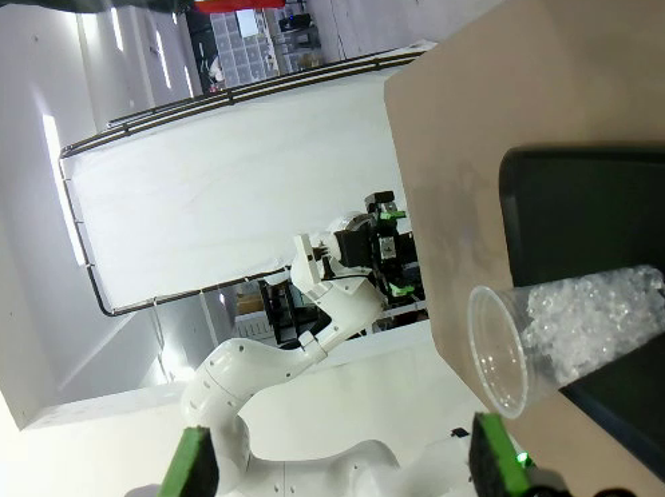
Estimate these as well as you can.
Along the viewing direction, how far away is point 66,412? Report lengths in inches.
Looks like 76.6 inches.
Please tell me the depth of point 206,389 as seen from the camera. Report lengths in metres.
Somewhere near 0.788 metres.
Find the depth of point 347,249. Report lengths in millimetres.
Depth: 694 millimetres.
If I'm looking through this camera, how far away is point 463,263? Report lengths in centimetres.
Roughly 74.2 centimetres.
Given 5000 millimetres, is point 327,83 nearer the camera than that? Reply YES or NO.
YES.
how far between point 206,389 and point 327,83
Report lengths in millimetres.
Straight line: 1851 millimetres.
